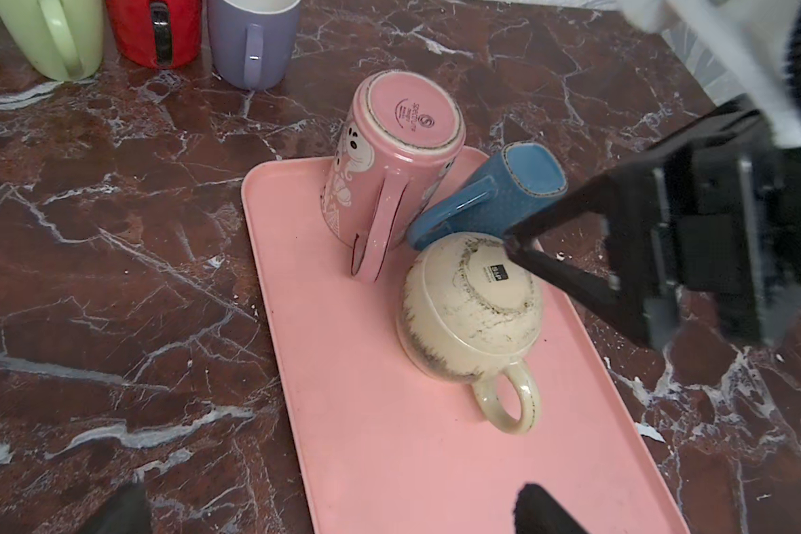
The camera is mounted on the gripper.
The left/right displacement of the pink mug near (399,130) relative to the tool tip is 4.7 cm to the right.
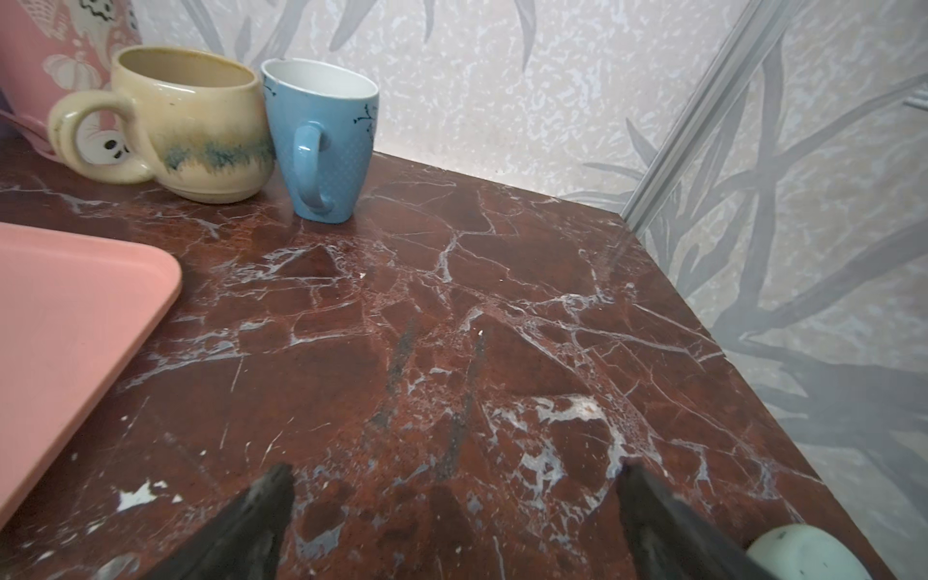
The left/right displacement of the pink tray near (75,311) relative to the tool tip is 20.2 cm to the left.
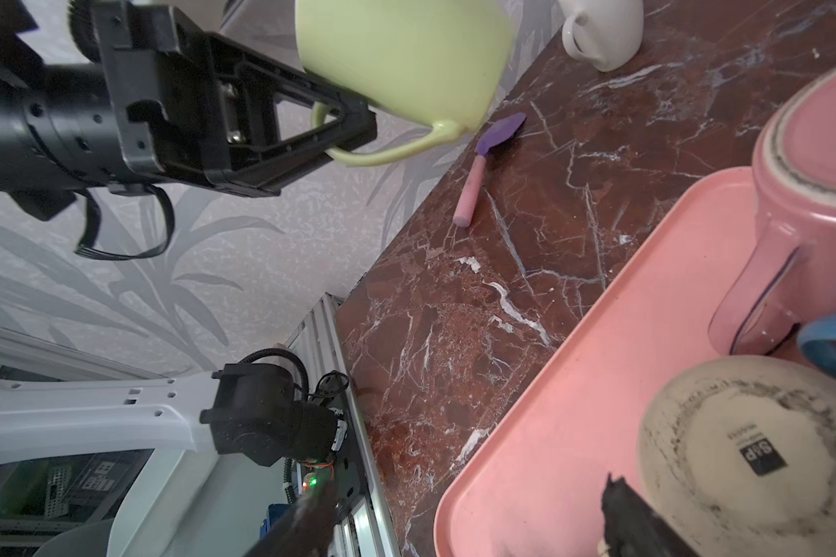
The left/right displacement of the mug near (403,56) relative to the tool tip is 2.9 cm to the left.
